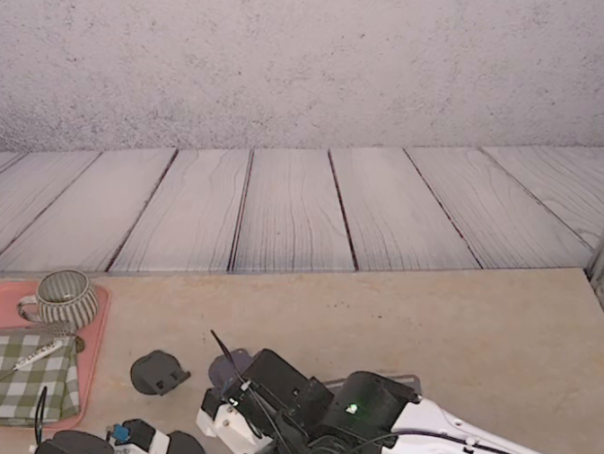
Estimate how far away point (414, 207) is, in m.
1.169
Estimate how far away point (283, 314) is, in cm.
118.6
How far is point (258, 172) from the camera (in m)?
1.120
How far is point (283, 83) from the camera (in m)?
1.004
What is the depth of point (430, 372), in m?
1.098
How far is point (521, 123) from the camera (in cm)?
105.2
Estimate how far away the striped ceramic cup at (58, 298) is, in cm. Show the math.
Physical size ~ 13.0 cm
Opposite edges: (19, 298), (98, 298)
Size in pixels = 98 - 19 = 79 px
Focal length ~ 680 px
Distance from the camera = focal length * physical size / size in pixels = 680 * 13.0 / 79 = 111.9 cm
